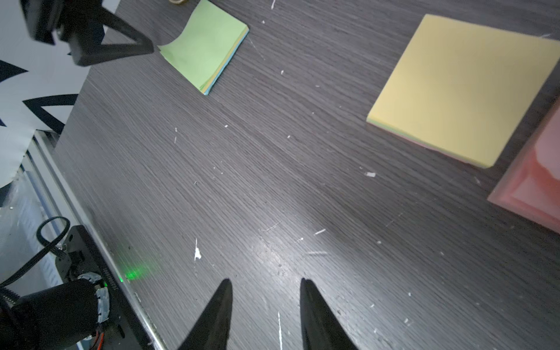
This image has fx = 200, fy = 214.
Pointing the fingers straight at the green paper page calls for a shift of eight centimetres to the left and eleven centimetres up.
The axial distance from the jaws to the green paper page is nineteen centimetres.
